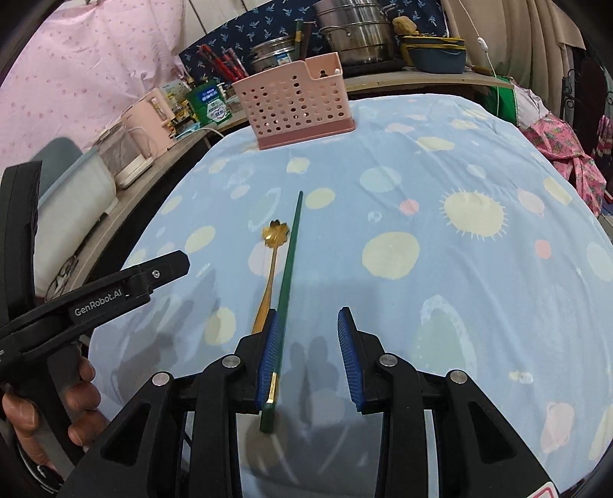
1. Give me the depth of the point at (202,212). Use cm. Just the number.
31.6
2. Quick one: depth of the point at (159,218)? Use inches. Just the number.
14.5
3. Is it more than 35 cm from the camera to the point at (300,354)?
No.
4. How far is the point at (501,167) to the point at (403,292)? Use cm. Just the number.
21.2
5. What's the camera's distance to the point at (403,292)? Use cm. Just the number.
15.3
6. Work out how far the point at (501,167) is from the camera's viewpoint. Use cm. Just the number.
19.5
